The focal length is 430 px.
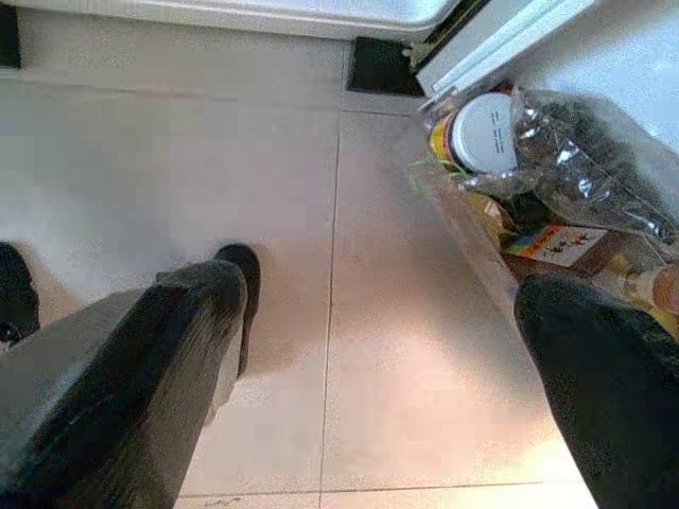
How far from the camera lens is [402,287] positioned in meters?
0.659

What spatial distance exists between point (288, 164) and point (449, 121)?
293 millimetres

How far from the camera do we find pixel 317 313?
2.121 ft

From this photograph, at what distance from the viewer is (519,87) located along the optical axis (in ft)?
1.112

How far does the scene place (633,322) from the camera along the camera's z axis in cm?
6.9

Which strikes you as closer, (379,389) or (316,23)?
(316,23)

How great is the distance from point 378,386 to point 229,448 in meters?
0.246

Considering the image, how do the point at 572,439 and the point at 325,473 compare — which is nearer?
the point at 572,439

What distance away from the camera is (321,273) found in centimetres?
63.8

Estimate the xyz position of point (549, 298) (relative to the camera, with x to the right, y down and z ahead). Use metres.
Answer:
(0.042, 0.010, 0.086)

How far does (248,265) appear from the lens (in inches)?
23.78

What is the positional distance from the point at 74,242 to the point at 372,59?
0.469 metres

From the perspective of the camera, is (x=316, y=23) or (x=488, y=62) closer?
(x=488, y=62)

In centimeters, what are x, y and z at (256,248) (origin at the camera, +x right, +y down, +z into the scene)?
(-12.1, -0.2, 62.0)

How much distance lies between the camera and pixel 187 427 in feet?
0.245

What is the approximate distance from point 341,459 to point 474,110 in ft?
1.877

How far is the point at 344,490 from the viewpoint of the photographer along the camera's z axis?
2.263 ft

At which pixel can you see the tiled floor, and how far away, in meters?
[266,191], 0.610 meters
